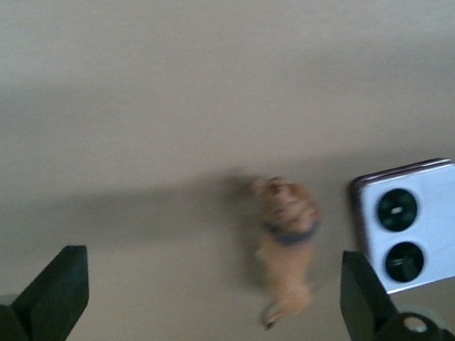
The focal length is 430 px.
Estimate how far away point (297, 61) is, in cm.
28.6
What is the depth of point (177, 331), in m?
0.31
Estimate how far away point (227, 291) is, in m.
0.30
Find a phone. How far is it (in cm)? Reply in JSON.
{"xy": [414, 222], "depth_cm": 29.7}
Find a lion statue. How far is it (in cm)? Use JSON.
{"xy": [285, 247], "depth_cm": 25.3}
